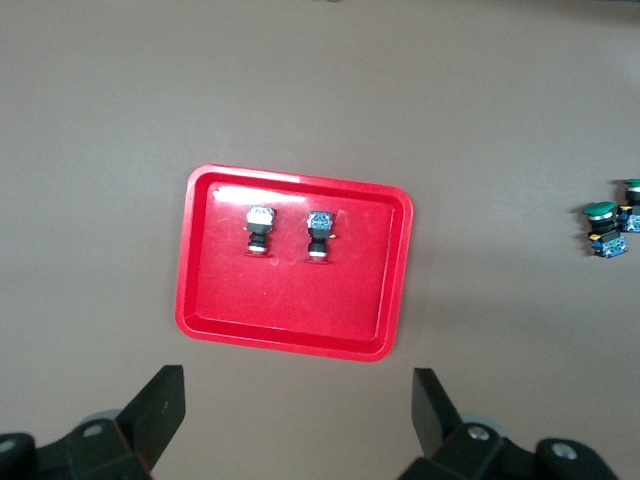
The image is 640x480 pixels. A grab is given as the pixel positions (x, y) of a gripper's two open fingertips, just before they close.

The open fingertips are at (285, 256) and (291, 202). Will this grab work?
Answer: No

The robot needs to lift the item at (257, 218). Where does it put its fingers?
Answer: [[242, 227], [279, 232]]

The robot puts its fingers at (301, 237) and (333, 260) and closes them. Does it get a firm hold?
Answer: Yes

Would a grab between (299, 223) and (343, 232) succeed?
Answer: Yes

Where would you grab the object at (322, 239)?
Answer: [[302, 235], [340, 235]]

